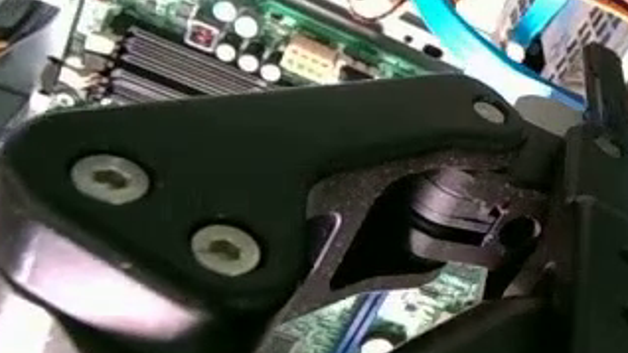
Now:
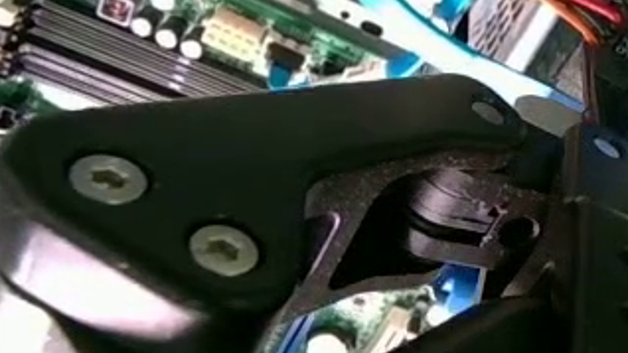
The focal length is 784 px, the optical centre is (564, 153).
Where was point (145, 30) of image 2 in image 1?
[229, 55]
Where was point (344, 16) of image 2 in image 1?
[408, 40]
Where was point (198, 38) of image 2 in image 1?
[277, 62]
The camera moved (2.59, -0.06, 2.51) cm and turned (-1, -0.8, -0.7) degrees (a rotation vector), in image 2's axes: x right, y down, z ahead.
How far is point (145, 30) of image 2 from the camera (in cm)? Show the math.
Match in image 1: (229, 55)
Lens distortion: small
Corrected for the turn = (229, 55) rotated by (1, 0.8, 0.7) degrees = (242, 38)
Shift in x = 242 - 145 = 97 px
Pixels from centre = 242 - 564 = -322 px
Depth = (focal length * move right - pixels from centre * move ahead) / shift = (784 * 2.59 - (-322) * 2.51) / 97 = (2030.56 - (-808.22)) / 97 = 2838.78 / 97 = 29.3 cm
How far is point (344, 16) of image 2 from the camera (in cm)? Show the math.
Match in image 1: (408, 40)
Lens distortion: small
Corrected for the turn = (408, 40) rotated by (1, 0.8, 0.7) degrees = (420, 24)
Shift in x = 420 - 344 = 76 px
Pixels from centre = 420 - 564 = -144 px
Depth = (focal length * move right - pixels from centre * move ahead) / shift = (784 * 2.59 - (-144) * 2.51) / 76 = (2030.56 - (-361.44)) / 76 = 2392 / 76 = 31.5 cm
